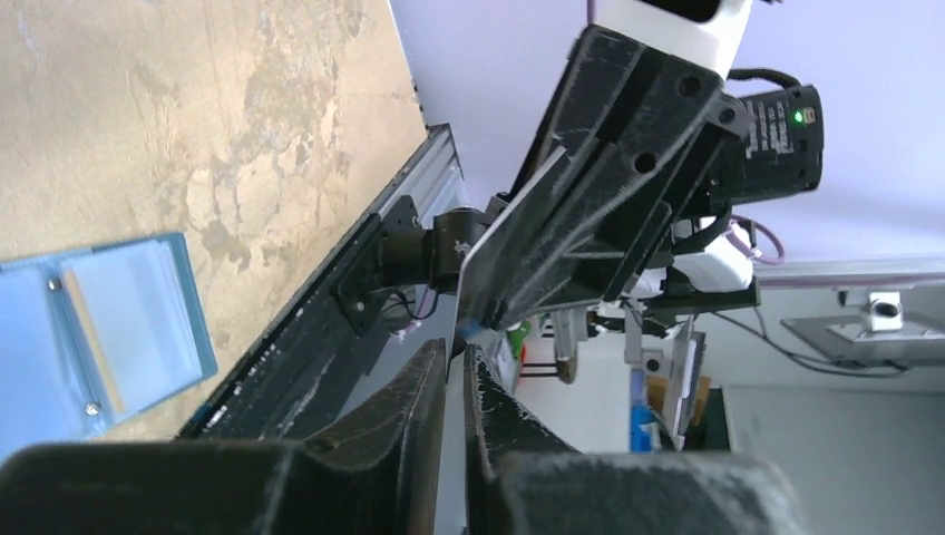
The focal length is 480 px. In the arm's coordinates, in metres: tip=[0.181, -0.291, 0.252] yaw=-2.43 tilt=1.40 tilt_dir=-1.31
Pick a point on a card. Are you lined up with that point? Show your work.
Card: pixel (507, 240)
Where the gripper would land if it went straight down: (2, 361)
Gap right in the picture ~ 0.009 m
Gap up in the picture ~ 0.038 m
Picture right, in the arm's axes = (cos(yaw), sin(yaw)) = (cos(-2.43), sin(-2.43)) = (-0.757, -0.653)
Picture up, in the arm's axes = (-sin(yaw), cos(yaw)) = (0.653, -0.757)
Move = gap right * picture right + gap up * picture up = 0.009 * (-0.757, -0.653) + 0.038 * (0.653, -0.757) = (0.018, -0.035) m
Goal = tip + move = (0.181, -0.291) + (0.018, -0.035) = (0.199, -0.326) m
Length of the move = sqrt(0.018**2 + (-0.035)**2) = 0.039 m
Lined up (within 0.02 m)? 0.039 >= 0.02, so no
